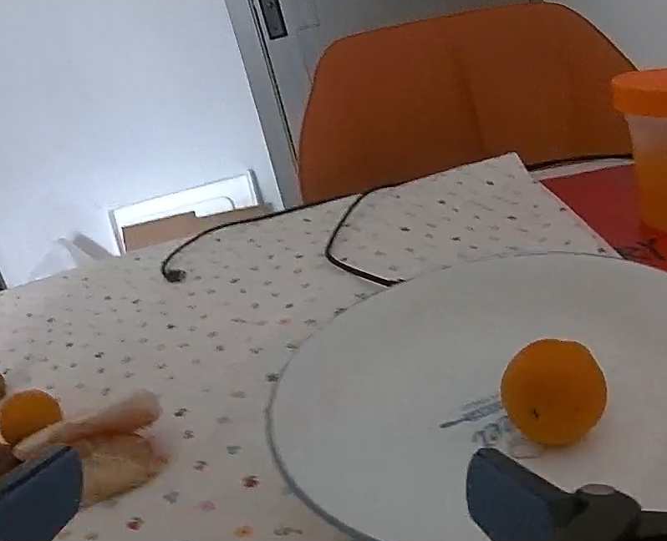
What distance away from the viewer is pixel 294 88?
1.679 metres

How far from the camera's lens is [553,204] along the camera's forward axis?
18.61 inches

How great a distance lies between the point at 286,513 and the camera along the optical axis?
0.795ft

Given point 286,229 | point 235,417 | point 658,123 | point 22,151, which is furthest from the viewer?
point 22,151

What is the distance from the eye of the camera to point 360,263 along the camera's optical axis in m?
0.454

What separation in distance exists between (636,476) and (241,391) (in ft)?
0.692

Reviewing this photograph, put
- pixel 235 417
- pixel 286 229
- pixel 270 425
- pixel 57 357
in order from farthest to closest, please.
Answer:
pixel 286 229
pixel 57 357
pixel 235 417
pixel 270 425

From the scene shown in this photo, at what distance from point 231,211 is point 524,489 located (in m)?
1.713

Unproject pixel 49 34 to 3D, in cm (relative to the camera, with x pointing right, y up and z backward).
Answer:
(-81.3, 70.6, -160.4)

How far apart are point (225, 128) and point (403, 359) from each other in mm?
1540

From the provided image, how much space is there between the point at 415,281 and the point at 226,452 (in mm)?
131

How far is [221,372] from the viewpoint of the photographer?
35.8cm

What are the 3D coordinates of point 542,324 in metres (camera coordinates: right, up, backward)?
(0.105, -0.026, -0.300)

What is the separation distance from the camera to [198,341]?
0.400m

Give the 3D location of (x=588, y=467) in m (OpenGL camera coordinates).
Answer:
(0.100, -0.074, -0.219)

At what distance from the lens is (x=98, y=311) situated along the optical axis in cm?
49.4

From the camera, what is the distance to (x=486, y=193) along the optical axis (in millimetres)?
538

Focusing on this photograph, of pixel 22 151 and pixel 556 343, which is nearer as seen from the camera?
pixel 556 343

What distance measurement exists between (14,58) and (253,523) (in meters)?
1.816

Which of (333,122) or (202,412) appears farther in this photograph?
(333,122)

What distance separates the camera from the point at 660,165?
1.260 feet

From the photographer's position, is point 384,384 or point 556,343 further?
point 384,384

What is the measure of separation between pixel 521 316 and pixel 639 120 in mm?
186
